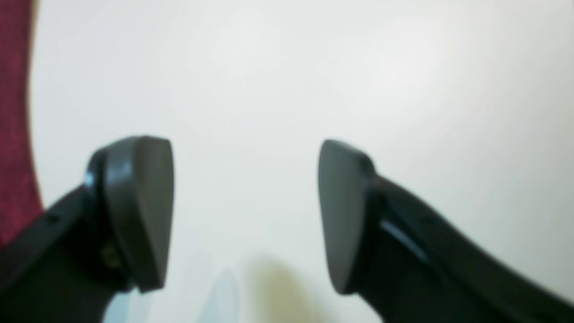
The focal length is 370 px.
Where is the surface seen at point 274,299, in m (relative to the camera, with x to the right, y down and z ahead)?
(-0.006, 0.064, 0.165)

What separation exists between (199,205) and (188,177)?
0.045ft

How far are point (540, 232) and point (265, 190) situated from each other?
0.18m

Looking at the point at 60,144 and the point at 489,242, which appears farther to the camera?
the point at 489,242

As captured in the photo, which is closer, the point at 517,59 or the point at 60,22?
the point at 60,22

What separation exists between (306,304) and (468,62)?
17.4 centimetres

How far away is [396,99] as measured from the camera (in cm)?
21.3

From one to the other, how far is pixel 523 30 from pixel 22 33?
0.947 feet

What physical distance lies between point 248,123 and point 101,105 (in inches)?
2.62

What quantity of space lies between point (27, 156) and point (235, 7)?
118mm

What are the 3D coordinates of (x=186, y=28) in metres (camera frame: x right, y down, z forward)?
(-0.048, -0.062, 0.174)

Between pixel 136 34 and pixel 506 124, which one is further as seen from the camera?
pixel 506 124

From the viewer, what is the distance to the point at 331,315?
17.4cm

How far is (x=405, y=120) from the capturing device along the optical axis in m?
0.21

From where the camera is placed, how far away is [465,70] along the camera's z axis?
9.32 inches

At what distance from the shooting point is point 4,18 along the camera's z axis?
0.14 m

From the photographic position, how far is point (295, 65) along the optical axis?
19.3cm

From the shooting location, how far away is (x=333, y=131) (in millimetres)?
194

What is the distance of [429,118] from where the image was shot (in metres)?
0.22

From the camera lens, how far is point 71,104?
0.485ft

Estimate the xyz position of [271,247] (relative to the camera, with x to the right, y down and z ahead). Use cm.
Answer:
(-0.8, 4.1, 16.9)
